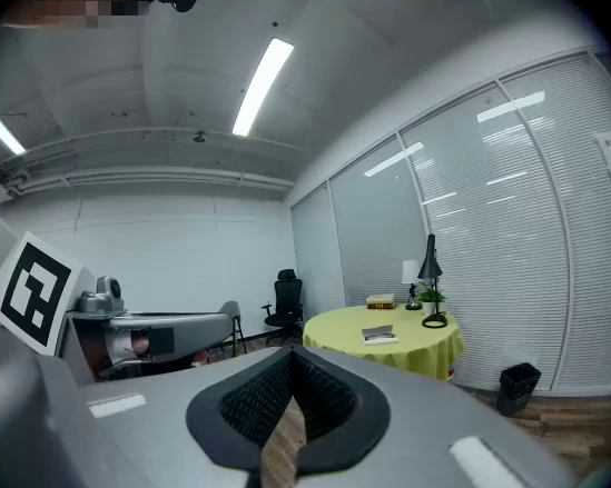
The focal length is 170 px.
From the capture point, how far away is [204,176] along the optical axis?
226.1 centimetres

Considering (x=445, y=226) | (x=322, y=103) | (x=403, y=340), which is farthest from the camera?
(x=322, y=103)

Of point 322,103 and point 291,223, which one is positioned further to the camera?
point 291,223

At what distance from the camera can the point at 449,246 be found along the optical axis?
1.152 meters

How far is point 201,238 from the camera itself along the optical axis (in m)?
2.453

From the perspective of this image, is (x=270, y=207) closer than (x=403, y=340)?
No

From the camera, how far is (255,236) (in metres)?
2.919

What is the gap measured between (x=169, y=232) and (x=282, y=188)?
2.087 meters

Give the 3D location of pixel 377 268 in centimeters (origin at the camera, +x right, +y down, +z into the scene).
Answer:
(77.3, 25.2, 171.5)

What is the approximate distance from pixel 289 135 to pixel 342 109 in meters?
1.051

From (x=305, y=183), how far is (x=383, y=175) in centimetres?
143.1

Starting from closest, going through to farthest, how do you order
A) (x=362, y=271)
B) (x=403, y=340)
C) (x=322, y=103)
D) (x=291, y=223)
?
1. (x=403, y=340)
2. (x=362, y=271)
3. (x=322, y=103)
4. (x=291, y=223)

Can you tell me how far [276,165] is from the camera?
10.706 ft

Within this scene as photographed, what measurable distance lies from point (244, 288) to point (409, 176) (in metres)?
2.694

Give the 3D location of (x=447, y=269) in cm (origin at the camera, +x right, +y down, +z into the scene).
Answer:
(116.8, 18.5, 114.9)

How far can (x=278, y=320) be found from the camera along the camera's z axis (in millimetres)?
2332

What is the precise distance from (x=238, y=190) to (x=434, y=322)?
10.809ft

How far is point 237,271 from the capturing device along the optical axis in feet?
8.584

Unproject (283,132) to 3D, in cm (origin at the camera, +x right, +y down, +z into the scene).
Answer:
(-36.0, -193.8, 265.5)

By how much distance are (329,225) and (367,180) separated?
0.781 meters

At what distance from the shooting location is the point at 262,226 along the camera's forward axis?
9.919ft

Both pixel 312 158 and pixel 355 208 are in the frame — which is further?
pixel 312 158

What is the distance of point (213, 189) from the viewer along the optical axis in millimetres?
2720
